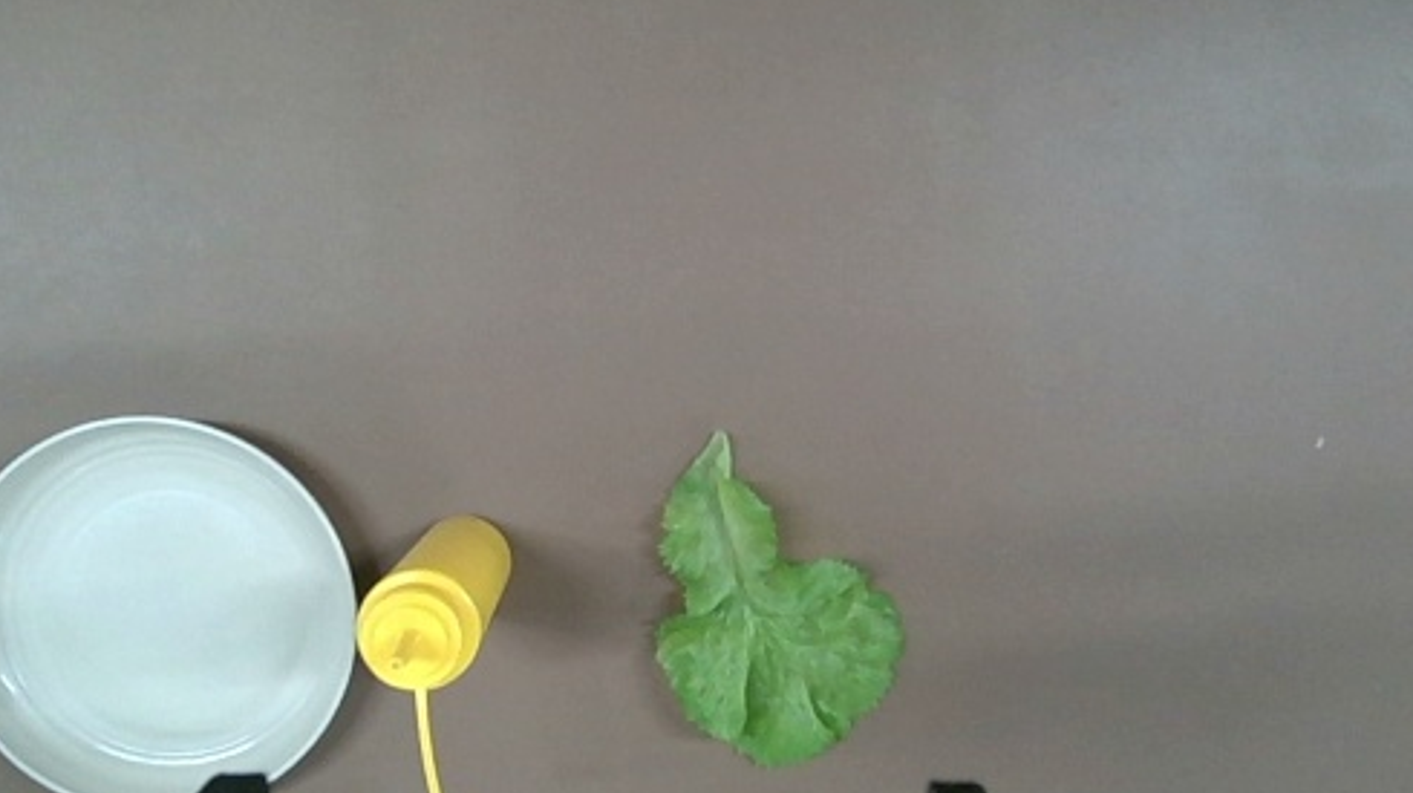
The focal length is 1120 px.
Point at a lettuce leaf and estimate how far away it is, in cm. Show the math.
Location: (768, 635)
Endpoints: (661, 530), (855, 724)
Apparent span = sqrt((855 - 661)**2 + (724 - 530)**2) = 274 px
True span ~ 14.3 cm
Depth = focal length * true span / apparent span = 1120 * 14.3 / 274 = 58.5 cm
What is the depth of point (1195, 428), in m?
0.580
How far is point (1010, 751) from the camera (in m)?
0.589
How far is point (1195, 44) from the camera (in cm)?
56.5
